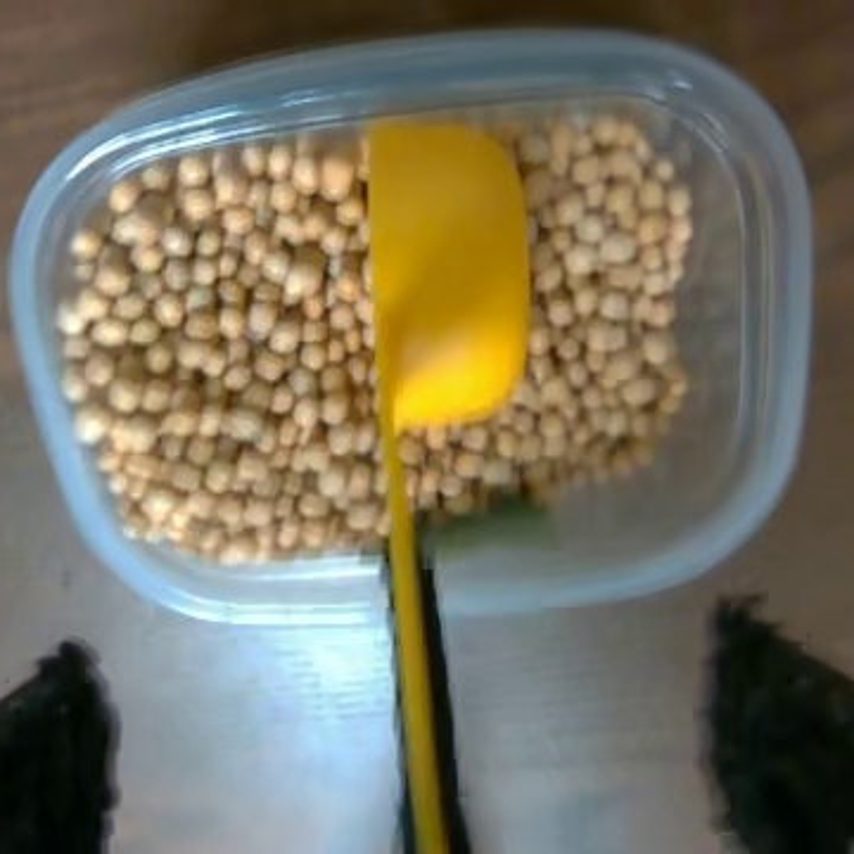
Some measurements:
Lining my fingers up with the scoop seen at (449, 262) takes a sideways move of 1.3 cm right.
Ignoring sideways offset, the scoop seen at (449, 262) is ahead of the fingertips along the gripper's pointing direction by 8.4 cm.
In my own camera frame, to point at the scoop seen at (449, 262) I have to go up.
